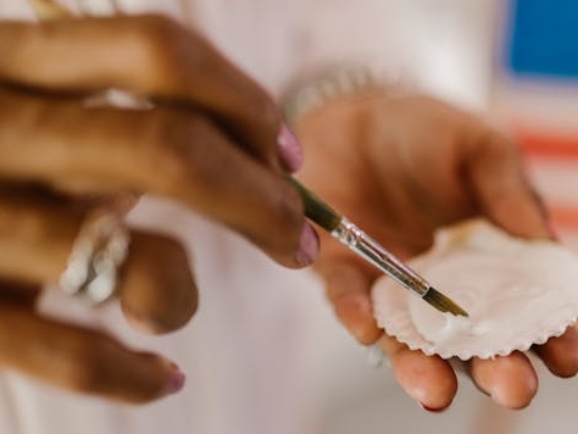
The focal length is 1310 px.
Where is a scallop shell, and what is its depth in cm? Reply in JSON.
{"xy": [489, 293], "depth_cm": 49.9}
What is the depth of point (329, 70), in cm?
56.7
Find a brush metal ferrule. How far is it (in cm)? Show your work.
Pixel: (379, 256)
Edges: (337, 226), (427, 291)
Size in pixels = sqrt((427 - 337)**2 + (291 - 226)**2) = 111 px
Physical size ~ 3.7 cm
Distance from the camera = focal length * physical size / size in pixels = 1310 * 3.7 / 111 = 43.7 cm
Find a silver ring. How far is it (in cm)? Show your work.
Pixel: (96, 257)
Edges: (82, 298), (114, 211)
Size in pixels = sqrt((114 - 82)**2 + (298 - 211)**2) = 93 px
Physical size ~ 2.2 cm
Distance from the camera = focal length * physical size / size in pixels = 1310 * 2.2 / 93 = 31.0 cm
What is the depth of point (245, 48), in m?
0.500
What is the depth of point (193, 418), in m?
0.482
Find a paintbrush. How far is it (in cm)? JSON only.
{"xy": [316, 209], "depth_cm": 40.0}
